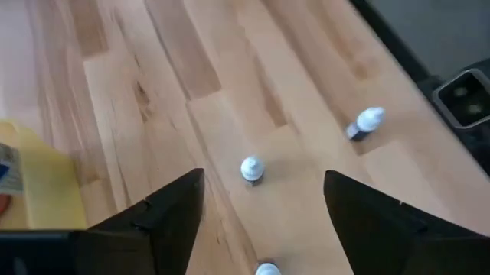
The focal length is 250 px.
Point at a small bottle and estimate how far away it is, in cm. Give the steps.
Location: (370, 119)
Opposite edges: (358, 115), (373, 130)
Apparent size = √((373 - 358)² + (130 - 115)²) = 21 px
Physical size ≈ 1.7 cm
Depth = focal length · physical size / apparent size = 250 · 1.7 / 21 = 20.2 cm
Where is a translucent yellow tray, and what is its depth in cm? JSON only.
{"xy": [47, 208], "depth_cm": 17.3}
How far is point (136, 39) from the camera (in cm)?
28.5
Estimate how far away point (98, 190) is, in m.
0.225
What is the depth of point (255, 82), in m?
0.261
